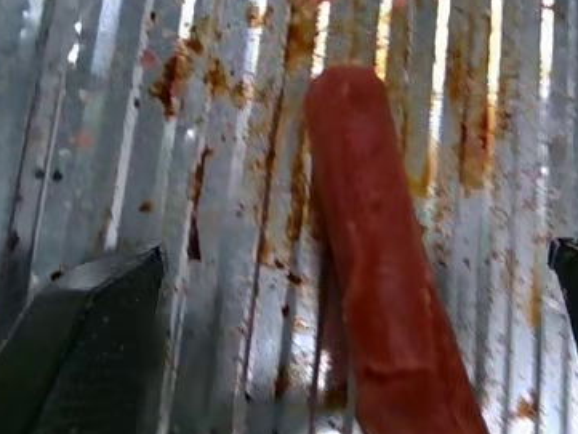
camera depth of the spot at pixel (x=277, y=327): 5.0 inches
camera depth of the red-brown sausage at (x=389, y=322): 4.6 inches
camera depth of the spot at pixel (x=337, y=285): 5.1 inches
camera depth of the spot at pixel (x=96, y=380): 2.8 inches
